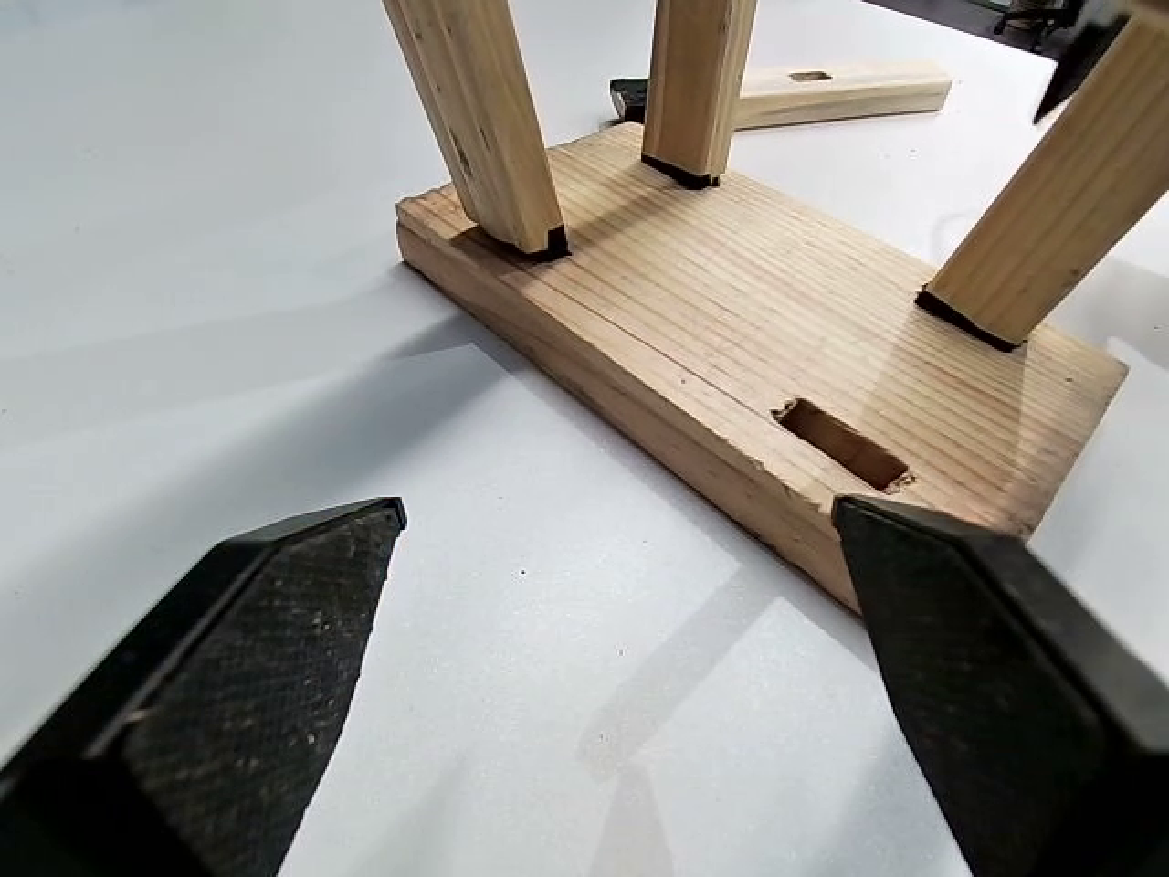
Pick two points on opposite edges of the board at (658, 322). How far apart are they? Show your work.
Real size ≈ 24.2 cm
Opposite edges: (408, 198), (1043, 513)
Size in pixels = √((1043 - 408)² + (513 - 198)²) = 709 px
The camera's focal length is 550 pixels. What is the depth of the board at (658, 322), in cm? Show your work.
Distance from the camera = focal length × real size / size in pixels = 550 × 24.2 / 709 = 18.8 cm
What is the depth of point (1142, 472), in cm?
19.4
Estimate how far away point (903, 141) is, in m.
0.339
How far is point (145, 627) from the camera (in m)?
0.055
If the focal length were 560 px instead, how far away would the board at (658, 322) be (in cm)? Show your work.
Distance from the camera = focal length × real size / size in pixels = 560 × 24.2 / 709 = 19.1 cm
